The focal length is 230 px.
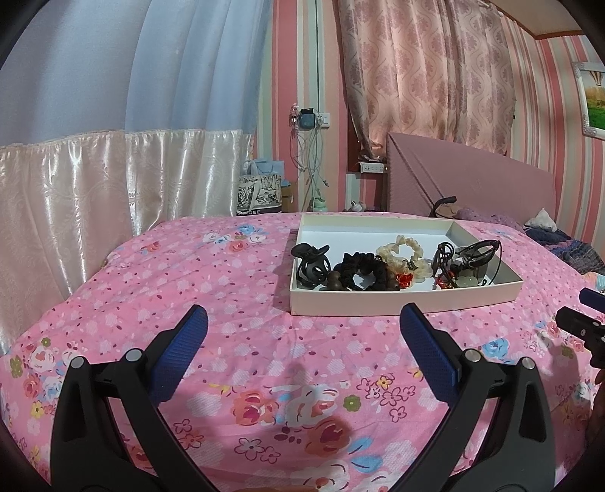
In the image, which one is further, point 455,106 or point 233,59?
point 455,106

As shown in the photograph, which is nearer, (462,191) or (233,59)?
(233,59)

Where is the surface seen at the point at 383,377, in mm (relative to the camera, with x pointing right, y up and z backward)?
(67, -113, -162)

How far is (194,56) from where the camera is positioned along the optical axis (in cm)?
44.2

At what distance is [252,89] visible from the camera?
1.069 m

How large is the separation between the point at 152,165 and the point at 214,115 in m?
0.332

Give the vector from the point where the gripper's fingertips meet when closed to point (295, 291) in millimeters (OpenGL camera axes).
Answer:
(-6, -14, -98)

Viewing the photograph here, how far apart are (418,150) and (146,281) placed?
1.423 metres

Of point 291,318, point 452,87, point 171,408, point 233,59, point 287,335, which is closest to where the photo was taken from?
point 171,408

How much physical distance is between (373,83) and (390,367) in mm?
1418

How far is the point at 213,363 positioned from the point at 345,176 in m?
1.315

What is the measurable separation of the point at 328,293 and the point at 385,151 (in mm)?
1281

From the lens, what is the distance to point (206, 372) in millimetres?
165

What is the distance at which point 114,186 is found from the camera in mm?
327

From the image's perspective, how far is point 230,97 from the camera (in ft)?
2.248

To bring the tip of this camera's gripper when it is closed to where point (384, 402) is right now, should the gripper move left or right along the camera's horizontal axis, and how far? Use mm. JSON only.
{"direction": "right", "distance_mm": 63}

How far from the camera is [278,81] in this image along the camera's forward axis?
1126mm

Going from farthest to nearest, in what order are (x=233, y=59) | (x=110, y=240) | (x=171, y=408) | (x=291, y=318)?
1. (x=233, y=59)
2. (x=110, y=240)
3. (x=291, y=318)
4. (x=171, y=408)

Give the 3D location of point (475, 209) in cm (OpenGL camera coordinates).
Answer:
(116.5, 22.2, -125.1)

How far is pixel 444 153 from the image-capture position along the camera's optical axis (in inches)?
47.06

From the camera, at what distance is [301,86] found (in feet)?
3.730

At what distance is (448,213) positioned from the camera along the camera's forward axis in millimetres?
1171

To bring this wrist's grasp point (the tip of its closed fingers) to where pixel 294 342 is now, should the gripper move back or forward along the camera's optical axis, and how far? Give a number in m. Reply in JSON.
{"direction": "forward", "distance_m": 0.076}

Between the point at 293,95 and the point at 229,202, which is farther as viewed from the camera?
the point at 293,95

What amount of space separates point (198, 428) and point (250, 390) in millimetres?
55

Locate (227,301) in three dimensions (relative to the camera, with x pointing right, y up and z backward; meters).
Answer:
(-0.088, -0.070, -0.258)

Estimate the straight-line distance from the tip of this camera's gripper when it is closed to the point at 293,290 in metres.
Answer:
0.101
